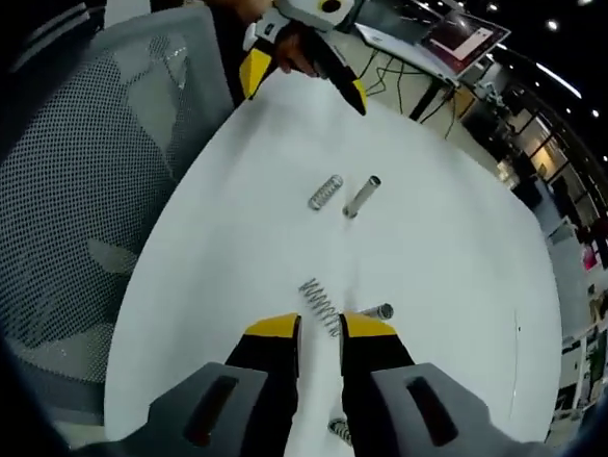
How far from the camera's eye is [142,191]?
174 mm

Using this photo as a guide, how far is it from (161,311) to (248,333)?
10.2 cm

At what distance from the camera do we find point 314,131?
29.6cm

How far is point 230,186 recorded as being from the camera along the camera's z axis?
8.26 inches

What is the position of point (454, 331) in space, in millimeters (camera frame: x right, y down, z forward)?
(180, 128, 199)

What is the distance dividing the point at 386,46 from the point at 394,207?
376mm

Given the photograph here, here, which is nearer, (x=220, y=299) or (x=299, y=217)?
(x=220, y=299)

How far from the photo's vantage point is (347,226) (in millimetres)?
228

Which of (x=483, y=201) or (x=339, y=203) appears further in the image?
(x=483, y=201)

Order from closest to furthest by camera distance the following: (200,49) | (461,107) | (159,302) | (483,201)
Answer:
(159,302)
(200,49)
(483,201)
(461,107)

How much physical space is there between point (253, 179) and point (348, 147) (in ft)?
0.519

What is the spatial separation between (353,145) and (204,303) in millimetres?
285

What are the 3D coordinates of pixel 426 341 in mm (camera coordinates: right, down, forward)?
(128, 122, 185)

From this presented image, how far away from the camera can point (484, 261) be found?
282 millimetres

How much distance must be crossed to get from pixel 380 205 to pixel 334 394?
21.4 cm

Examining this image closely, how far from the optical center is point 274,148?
25.5cm

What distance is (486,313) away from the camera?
0.228 m

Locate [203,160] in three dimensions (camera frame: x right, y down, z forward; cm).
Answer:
(-11.1, -7.3, 21.6)

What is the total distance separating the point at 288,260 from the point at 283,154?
0.134 m

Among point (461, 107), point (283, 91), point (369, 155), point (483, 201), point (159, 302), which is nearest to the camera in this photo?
point (159, 302)

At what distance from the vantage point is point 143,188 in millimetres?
175

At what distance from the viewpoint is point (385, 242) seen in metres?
0.233

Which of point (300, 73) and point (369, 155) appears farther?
point (300, 73)
